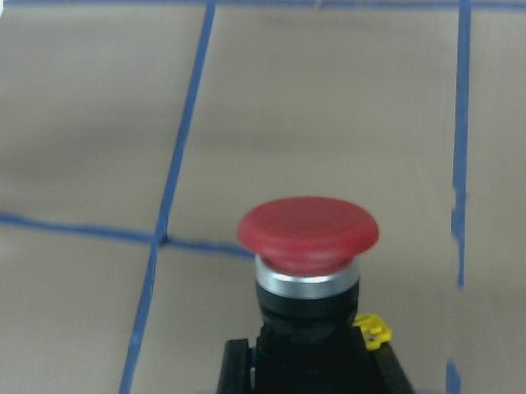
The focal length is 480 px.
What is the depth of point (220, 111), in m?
0.440
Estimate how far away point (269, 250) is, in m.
0.127
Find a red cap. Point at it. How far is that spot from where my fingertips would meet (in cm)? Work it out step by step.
Where the fingertips would meet: pixel (306, 369), depth ≈ 16.0 cm
Red cap: pixel (304, 235), depth ≈ 12.7 cm
Ahead = object depth - fingertip depth = 12.7 - 16.0 = -3.3 cm
Right of the fingertips ≈ -0.3 cm
Down from the fingertips ≈ -4.7 cm
Distance = √(ahead² + right² + down²) = √((-3.3)² + (-0.3)² + (-4.7)²) = 5.8 cm
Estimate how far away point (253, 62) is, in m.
0.452
